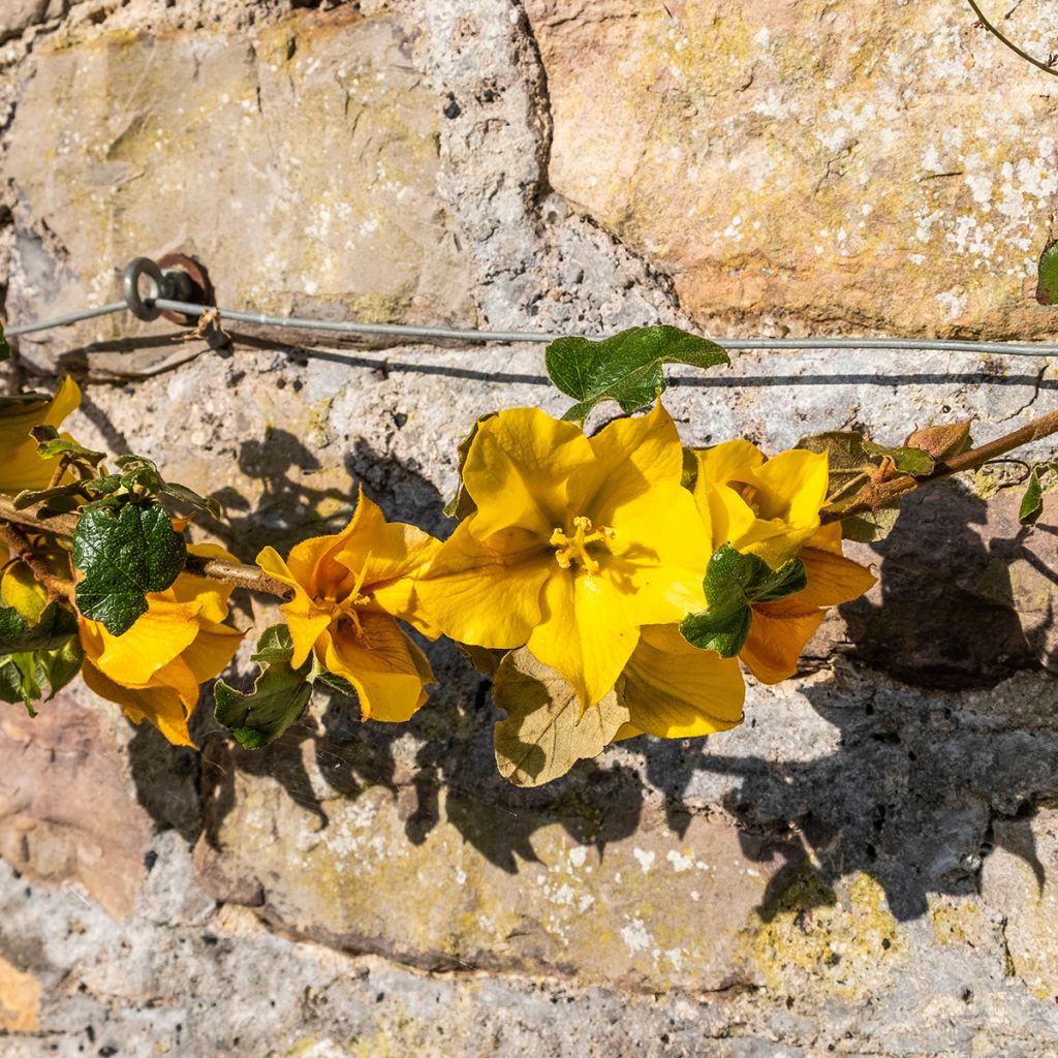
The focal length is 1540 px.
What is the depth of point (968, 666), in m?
0.38
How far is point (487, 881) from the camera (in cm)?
41.1
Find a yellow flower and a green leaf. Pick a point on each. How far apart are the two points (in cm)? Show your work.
Yellow flower: pixel (570, 543), depth ≈ 32.6 cm
Green leaf: pixel (623, 366), depth ≈ 33.8 cm
Difference across the image ≈ 4.1 cm
Depth difference = 33.8 − 32.6 = 1.2 cm
Distance = √(difference across the image² + depth difference²) = √(4.1² + 1.2²) = 4.3 cm
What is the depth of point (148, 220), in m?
0.44
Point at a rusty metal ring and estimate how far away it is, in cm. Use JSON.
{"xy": [194, 284], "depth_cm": 43.6}
